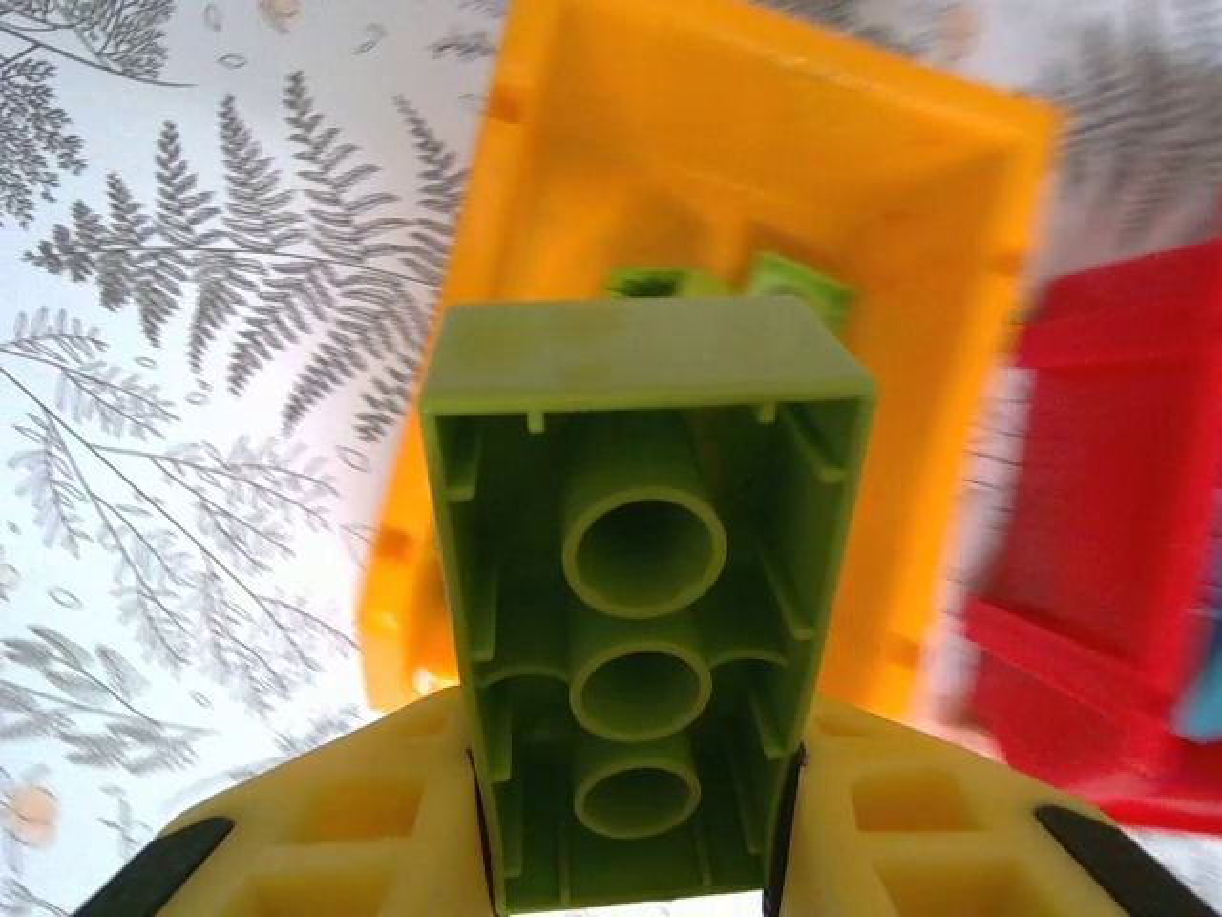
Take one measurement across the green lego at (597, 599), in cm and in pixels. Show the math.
True size: about 3.3 cm
Edge pixels: (451, 613), (837, 577)
Size in the image = sqrt((837 - 451)^2 + (613 - 577)^2) = 388 px
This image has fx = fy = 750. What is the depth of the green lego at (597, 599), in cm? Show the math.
Distance = focal length * true size / size in the image = 750 * 3.3 / 388 = 6.4 cm
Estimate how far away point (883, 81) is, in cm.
15.2
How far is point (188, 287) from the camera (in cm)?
20.9
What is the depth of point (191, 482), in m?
0.213
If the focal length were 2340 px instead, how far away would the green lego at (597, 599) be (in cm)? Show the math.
Distance = focal length * true size / size in the image = 2340 * 3.3 / 388 = 19.9 cm
